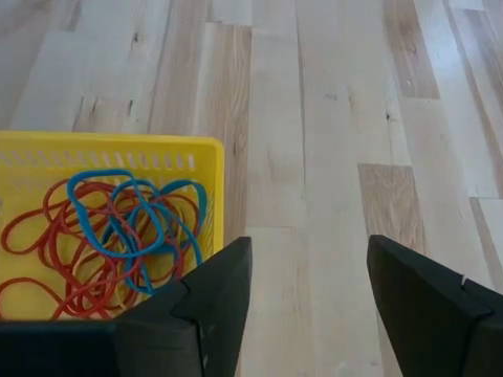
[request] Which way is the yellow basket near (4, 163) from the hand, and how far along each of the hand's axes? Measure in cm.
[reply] 17.5 cm left, 0.3 cm up and 9.5 cm forward
